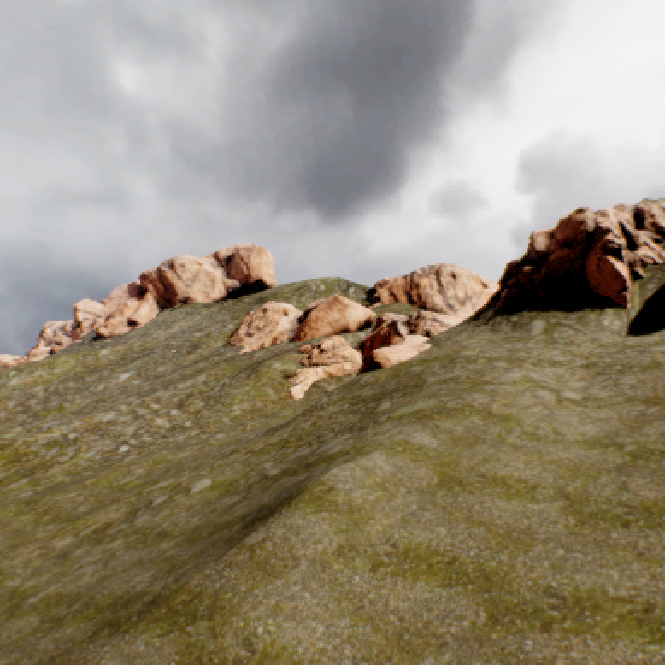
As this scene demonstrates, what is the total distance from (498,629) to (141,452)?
32524 mm

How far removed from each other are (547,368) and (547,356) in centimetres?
154

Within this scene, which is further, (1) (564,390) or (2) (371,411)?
(2) (371,411)

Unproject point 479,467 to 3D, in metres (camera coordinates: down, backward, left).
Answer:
(3.11, -12.28, -3.37)

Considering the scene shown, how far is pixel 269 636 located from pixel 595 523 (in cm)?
576

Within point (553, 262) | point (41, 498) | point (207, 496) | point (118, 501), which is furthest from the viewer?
point (553, 262)

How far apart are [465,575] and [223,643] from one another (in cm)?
375

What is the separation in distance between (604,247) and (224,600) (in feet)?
79.0

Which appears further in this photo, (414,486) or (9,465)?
(9,465)

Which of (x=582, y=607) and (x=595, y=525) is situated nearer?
(x=582, y=607)

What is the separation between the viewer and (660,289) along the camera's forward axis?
24.0 metres

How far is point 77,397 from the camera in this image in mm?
64809

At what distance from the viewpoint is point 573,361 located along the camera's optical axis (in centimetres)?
2005

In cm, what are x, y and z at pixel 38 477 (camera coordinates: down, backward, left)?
(928, -3539, 1850)

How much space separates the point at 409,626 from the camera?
745 centimetres

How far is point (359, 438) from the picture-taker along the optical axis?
16.6m

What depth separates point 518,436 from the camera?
1371 cm

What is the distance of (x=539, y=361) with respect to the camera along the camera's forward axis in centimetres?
2052

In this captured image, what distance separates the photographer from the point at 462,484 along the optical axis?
11601 mm

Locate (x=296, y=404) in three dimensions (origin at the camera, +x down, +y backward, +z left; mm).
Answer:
(5505, -41225, 2603)

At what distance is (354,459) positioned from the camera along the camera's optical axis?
13.8 metres

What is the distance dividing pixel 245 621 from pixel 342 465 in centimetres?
487

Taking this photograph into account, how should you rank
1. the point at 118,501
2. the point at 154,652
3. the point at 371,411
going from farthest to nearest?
the point at 118,501
the point at 371,411
the point at 154,652
